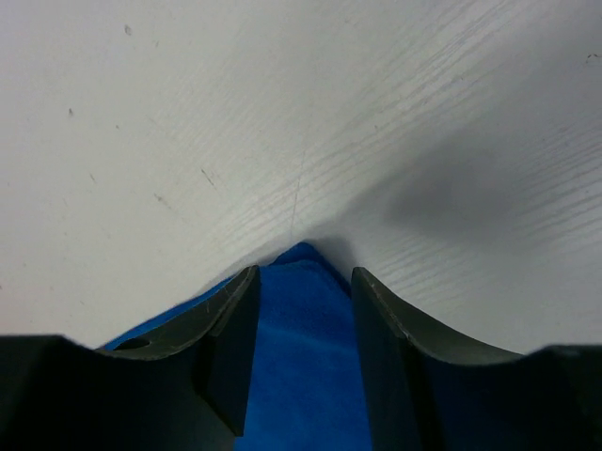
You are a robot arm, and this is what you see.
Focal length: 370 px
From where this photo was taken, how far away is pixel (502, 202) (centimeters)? 14.4
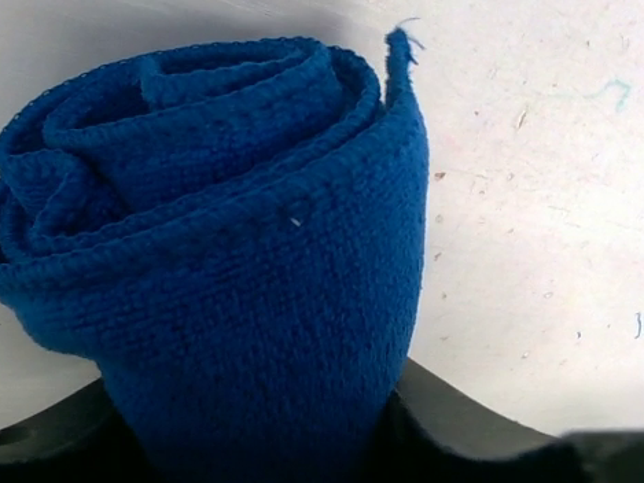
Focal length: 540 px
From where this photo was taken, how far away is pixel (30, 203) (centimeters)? 7.2
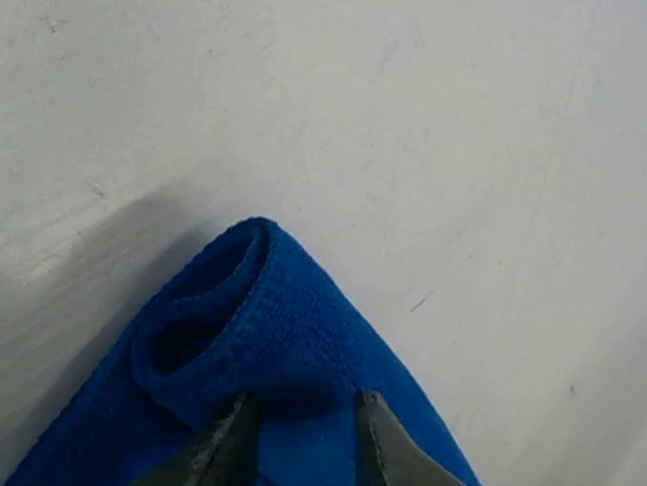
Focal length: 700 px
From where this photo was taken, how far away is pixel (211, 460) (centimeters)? 10.1
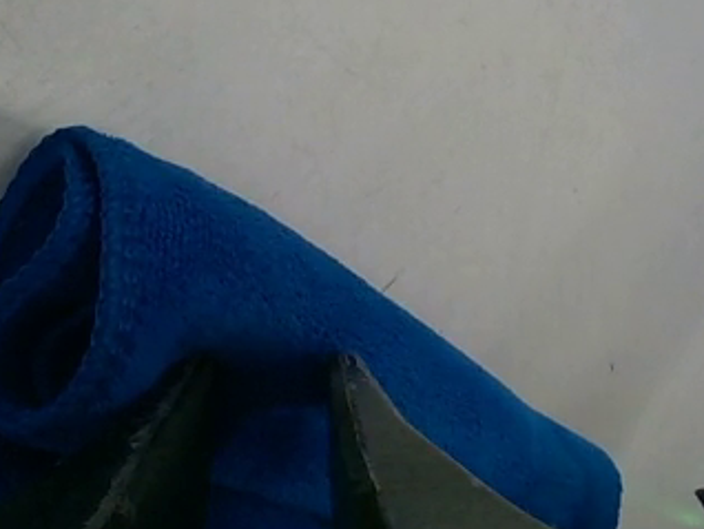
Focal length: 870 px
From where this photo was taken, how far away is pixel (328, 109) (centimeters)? 18.7
